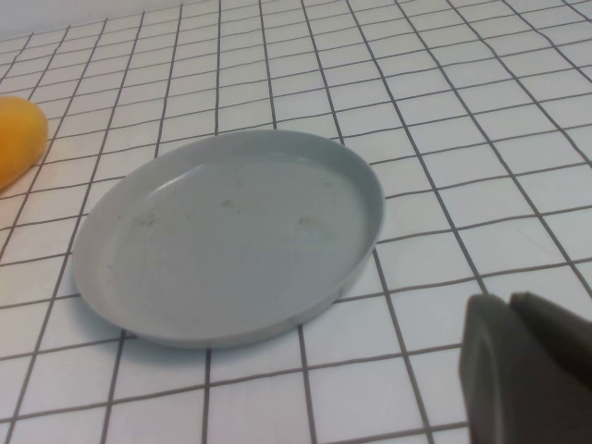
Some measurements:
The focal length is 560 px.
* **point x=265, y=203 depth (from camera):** 0.391 m.
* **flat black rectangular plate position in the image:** Not in view.
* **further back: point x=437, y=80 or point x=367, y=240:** Point x=437, y=80.
